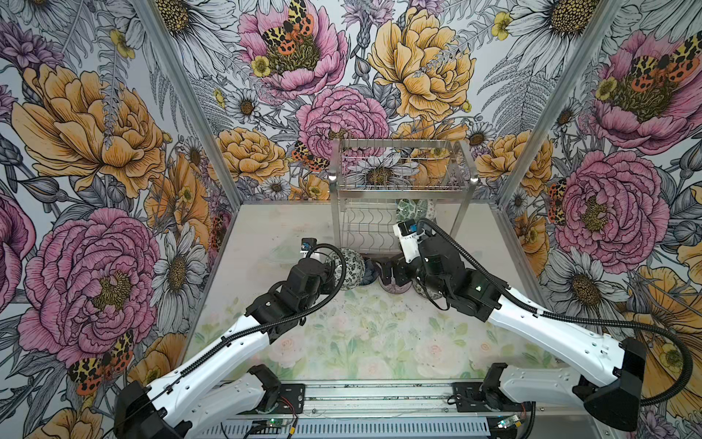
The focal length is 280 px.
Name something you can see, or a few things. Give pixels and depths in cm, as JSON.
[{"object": "white vented cable duct", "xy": [460, 427], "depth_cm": 71.9}]
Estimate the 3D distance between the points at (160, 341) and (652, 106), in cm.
138.4
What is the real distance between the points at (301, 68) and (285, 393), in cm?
93.9
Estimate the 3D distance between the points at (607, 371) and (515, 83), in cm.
84.4
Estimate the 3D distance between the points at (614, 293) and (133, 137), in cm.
130.3
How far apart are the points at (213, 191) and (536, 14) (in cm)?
117.5
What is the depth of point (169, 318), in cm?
82.1
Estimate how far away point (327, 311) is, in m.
0.912
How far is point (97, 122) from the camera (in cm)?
59.2
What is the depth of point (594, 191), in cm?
79.7
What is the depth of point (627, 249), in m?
0.706
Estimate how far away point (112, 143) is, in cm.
62.6
